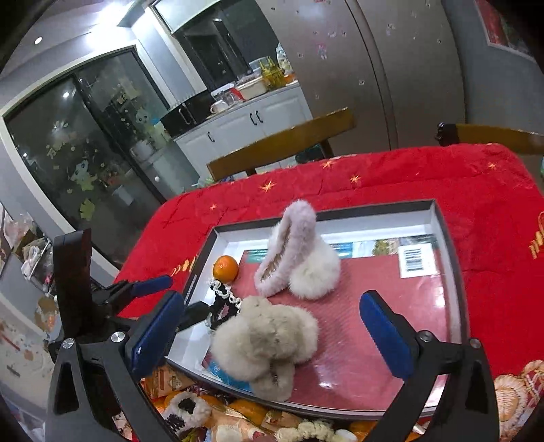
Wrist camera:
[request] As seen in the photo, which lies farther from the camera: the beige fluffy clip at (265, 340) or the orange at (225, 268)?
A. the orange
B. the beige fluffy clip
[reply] A
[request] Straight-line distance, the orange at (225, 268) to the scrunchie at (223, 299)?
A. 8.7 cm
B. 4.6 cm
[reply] B
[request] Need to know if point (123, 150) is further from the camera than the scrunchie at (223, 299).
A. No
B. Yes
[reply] B
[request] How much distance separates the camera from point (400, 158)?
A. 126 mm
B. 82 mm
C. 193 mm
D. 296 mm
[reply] D
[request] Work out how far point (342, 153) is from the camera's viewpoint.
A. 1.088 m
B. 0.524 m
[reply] A
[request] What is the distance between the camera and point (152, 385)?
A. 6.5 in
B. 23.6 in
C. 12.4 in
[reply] A
